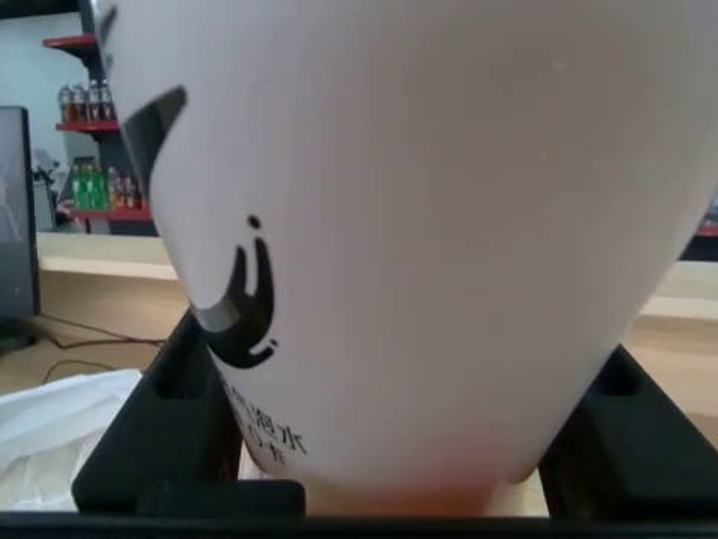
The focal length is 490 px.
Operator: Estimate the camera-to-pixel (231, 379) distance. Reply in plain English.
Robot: Seen from the camera, pixel (231, 379) lies at a depth of 7.3 cm.
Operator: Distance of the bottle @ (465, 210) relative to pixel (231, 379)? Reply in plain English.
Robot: Pixel (231, 379) and the bottle @ (465, 210) sit about 4.4 cm from each other.
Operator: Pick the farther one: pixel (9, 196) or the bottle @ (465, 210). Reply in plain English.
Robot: Out of pixel (9, 196) and the bottle @ (465, 210), the one further from the camera is pixel (9, 196).
